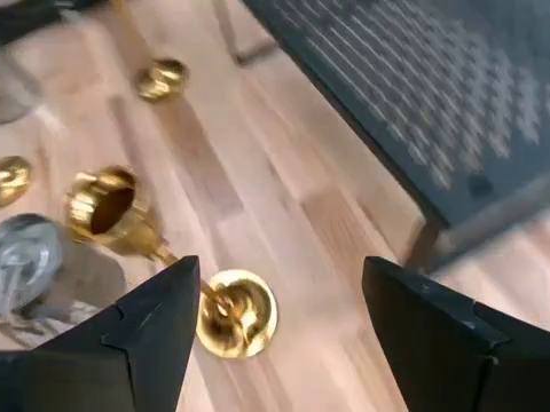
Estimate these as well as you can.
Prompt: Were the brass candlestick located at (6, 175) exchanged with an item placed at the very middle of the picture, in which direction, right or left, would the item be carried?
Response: left

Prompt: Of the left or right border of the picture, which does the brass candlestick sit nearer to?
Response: left

